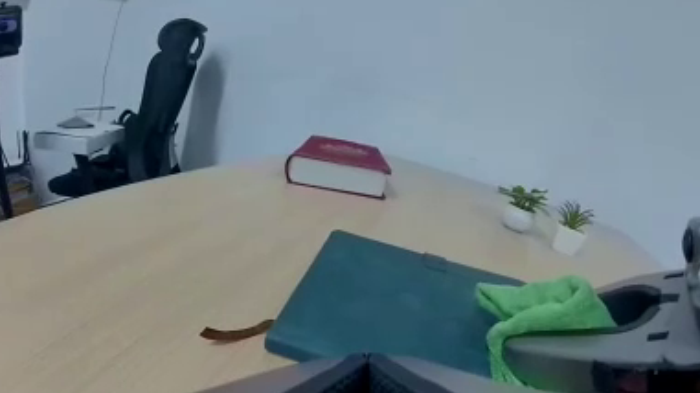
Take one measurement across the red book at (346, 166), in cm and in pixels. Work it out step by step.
Real size ≈ 16.8 cm
Edge pixels: (289, 156), (390, 174)
Size in the image = √((390 - 289)² + (174 - 156)²) = 103 px
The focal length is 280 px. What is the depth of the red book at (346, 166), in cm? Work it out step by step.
Distance from the camera = focal length · real size / size in the image = 280 · 16.8 / 103 = 45.7 cm
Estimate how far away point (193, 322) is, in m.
0.161
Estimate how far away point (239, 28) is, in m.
1.091
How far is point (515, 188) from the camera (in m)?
0.463
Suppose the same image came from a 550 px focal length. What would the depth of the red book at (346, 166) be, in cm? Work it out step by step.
Distance from the camera = focal length · real size / size in the image = 550 · 16.8 / 103 = 89.7 cm
